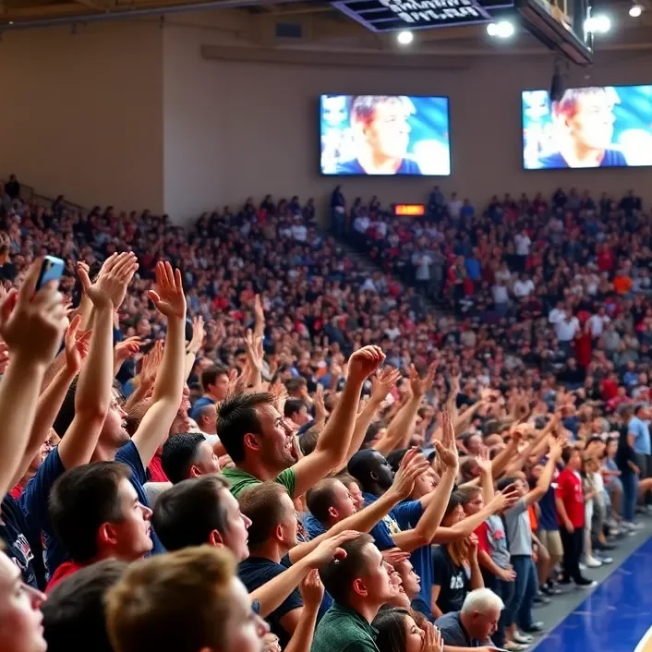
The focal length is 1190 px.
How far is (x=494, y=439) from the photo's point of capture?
30.4 ft

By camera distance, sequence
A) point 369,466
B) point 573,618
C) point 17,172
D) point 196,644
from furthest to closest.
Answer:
point 17,172, point 573,618, point 369,466, point 196,644

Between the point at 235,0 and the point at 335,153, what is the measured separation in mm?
5796

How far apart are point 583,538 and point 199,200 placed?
1234 cm

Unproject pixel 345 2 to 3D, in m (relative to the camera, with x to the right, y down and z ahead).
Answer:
(0.18, -2.88, 10.47)

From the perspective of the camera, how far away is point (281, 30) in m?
22.8

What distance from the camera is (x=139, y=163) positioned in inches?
830

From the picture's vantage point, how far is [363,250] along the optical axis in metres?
23.4

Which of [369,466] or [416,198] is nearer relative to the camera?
[369,466]

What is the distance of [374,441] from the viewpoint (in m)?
7.53

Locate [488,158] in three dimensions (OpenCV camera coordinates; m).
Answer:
(3.30, -3.42, 24.20)

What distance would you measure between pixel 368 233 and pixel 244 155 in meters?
2.87

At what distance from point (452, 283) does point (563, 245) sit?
7.57 feet

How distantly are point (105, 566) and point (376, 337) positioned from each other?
1694 centimetres

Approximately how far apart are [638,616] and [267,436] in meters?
6.68

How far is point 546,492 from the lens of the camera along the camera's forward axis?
10572mm

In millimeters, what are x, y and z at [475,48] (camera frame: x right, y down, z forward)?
(2996, -5574, 23767)

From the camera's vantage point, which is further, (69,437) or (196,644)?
(69,437)

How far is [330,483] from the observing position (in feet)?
15.2

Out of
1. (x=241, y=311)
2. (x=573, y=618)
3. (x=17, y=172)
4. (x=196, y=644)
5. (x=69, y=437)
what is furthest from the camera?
(x=17, y=172)

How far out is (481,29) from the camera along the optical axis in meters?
23.2

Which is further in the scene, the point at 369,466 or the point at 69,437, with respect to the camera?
the point at 369,466

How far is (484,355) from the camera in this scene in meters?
20.3
